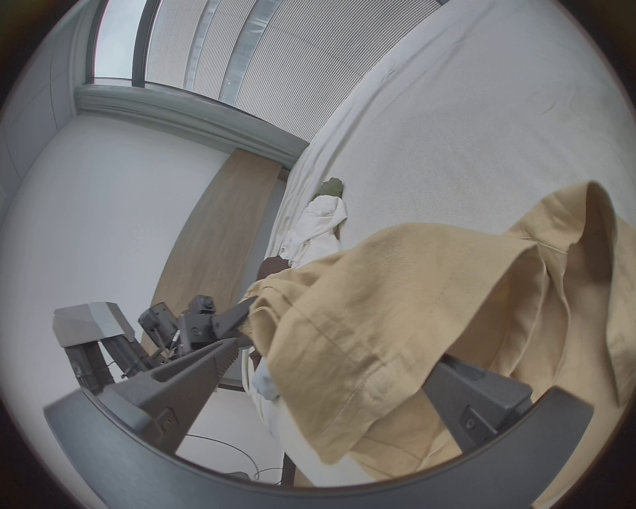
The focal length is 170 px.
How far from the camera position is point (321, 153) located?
67.6cm

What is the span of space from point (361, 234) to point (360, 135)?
30.9 centimetres

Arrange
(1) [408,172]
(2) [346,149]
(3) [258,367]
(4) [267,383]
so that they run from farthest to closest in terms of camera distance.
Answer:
1. (2) [346,149]
2. (3) [258,367]
3. (4) [267,383]
4. (1) [408,172]

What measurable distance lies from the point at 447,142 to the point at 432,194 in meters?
0.082

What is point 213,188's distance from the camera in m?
0.923

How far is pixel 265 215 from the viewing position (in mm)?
1085

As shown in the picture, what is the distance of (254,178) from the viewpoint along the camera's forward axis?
3.558 ft

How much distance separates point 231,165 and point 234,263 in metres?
0.715

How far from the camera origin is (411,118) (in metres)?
0.235

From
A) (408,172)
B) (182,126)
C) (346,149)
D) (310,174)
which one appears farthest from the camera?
(182,126)

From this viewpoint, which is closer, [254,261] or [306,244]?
[306,244]

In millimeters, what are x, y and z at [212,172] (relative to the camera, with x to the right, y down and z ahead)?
(-737, -582, 1027)

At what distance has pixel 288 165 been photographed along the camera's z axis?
4.074 feet

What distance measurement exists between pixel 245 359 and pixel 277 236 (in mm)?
554

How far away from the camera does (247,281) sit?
0.860 meters

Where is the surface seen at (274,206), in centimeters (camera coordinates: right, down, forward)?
(-29.9, -33.4, 115.2)

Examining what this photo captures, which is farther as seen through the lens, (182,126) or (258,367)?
(182,126)

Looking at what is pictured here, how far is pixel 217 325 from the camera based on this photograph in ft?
0.589

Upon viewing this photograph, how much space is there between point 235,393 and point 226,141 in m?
1.598

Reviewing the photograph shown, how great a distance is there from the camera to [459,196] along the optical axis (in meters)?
0.144

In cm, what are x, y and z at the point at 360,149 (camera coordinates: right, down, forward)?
(10.4, -25.3, 36.9)

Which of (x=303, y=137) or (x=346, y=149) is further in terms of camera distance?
(x=303, y=137)

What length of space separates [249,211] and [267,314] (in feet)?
3.194
